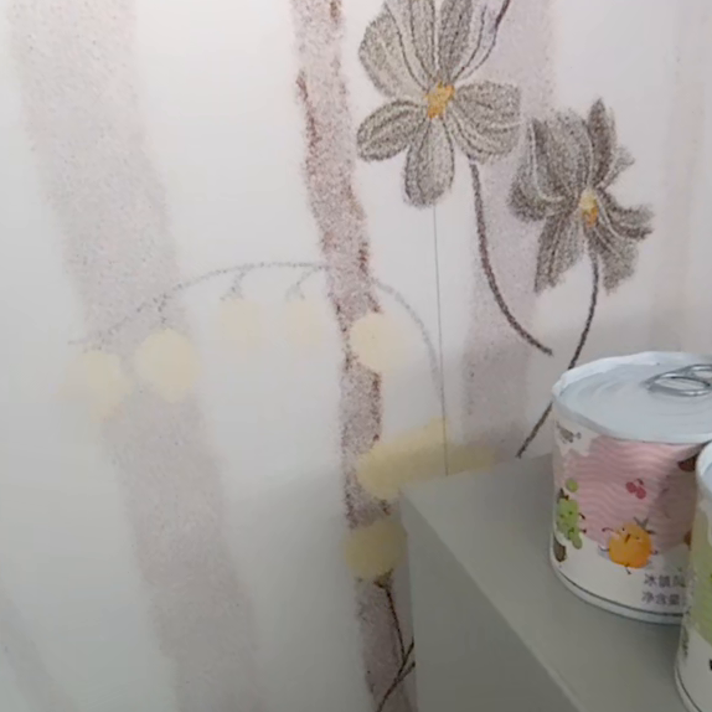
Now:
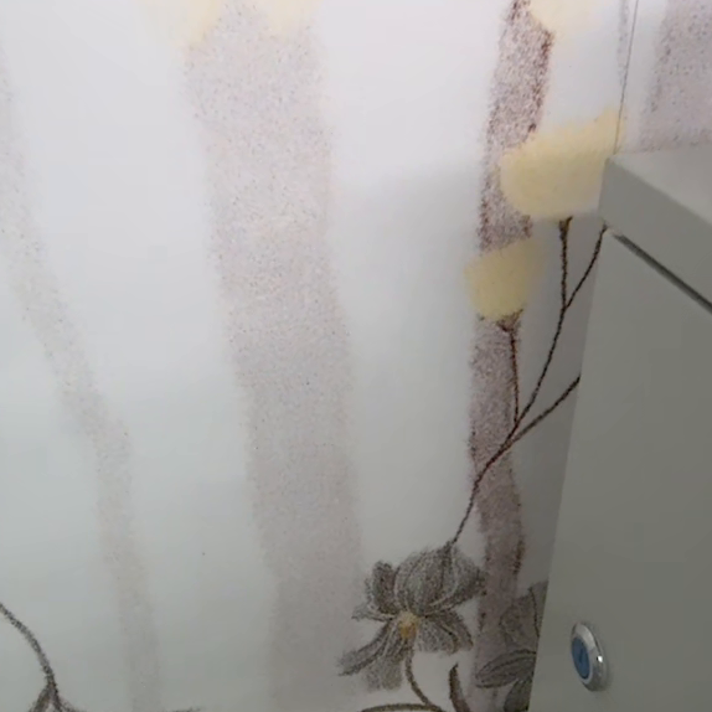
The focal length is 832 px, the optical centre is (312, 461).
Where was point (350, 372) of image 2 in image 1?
[255, 635]
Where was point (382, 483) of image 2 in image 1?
out of view
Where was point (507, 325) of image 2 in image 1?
[382, 583]
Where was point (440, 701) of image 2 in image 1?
out of view
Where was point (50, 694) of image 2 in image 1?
out of view
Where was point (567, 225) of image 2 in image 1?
hidden
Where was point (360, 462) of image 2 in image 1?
[273, 706]
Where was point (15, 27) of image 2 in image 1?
out of view
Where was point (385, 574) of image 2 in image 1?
out of view
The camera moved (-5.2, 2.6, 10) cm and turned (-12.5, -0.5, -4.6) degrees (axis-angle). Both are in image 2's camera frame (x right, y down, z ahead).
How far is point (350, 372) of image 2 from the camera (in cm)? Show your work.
Same point in image 1: (255, 635)
Lens distortion: small, but non-square pixels can throw off triangulation
Depth by eye ≈ 40.8 cm
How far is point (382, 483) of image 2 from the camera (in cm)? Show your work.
Same point in image 1: out of view, so can't triangulate
Depth by eye ≈ 44.7 cm
